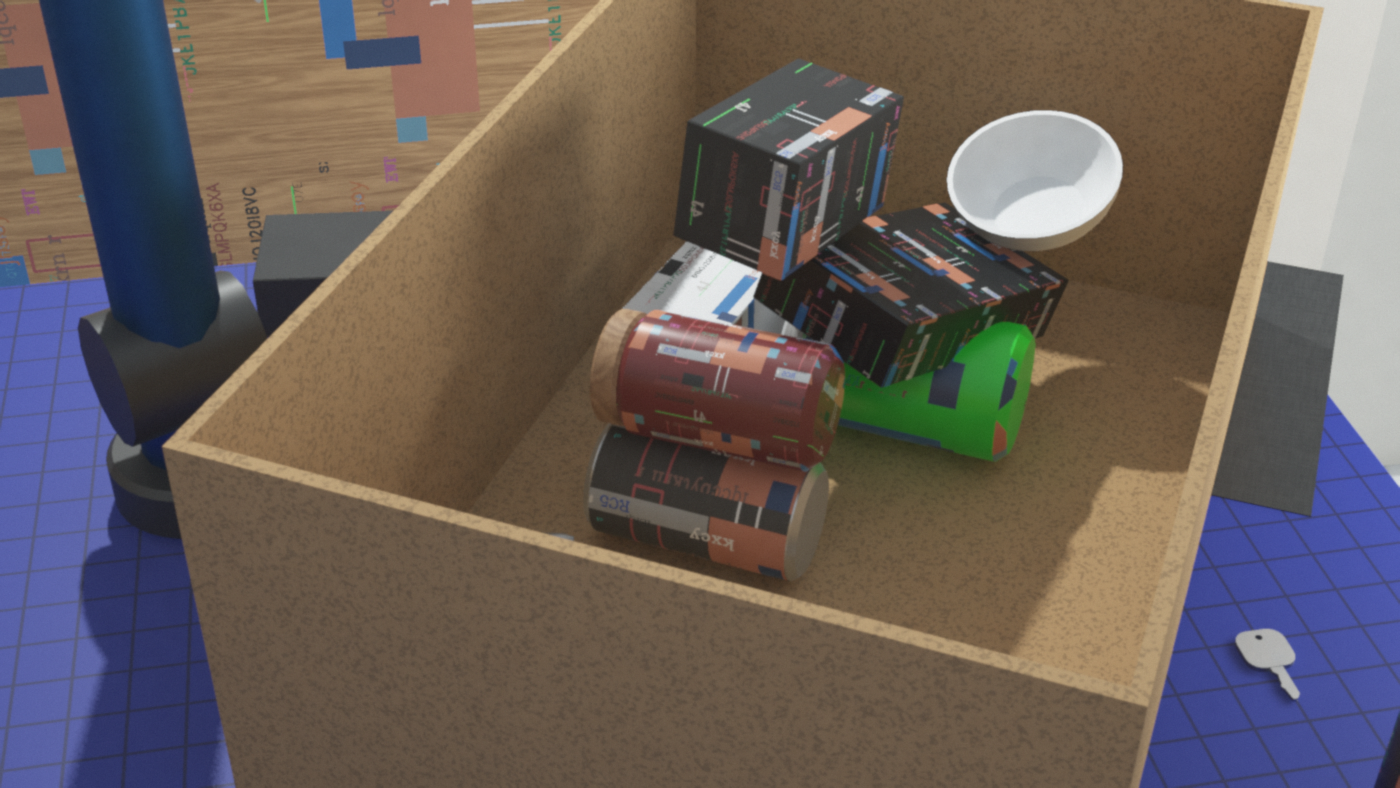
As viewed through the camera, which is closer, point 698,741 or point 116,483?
point 698,741

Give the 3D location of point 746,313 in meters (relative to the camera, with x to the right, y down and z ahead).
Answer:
(0.027, -0.047, 1.080)

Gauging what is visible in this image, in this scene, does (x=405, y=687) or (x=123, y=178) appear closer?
(x=405, y=687)

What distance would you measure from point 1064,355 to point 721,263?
0.236 metres

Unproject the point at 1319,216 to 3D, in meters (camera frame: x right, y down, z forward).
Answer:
(0.716, -0.205, 2.144)

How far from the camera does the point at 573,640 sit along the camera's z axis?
2.403 ft

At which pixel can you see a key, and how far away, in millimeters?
[1268,656], 969 millimeters

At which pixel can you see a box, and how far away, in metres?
[786,167], 0.958 metres

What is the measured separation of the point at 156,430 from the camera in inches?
39.24

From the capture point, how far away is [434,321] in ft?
3.142

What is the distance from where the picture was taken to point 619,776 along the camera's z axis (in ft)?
2.528

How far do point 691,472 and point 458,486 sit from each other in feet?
0.454

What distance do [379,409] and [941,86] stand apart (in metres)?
0.473

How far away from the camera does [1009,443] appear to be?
1080mm

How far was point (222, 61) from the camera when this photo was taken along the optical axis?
1529 millimetres

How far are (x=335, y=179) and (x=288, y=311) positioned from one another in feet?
1.471

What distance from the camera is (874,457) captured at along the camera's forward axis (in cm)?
109.9

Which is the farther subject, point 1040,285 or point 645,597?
point 1040,285

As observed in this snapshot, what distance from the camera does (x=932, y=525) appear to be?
105.0 cm
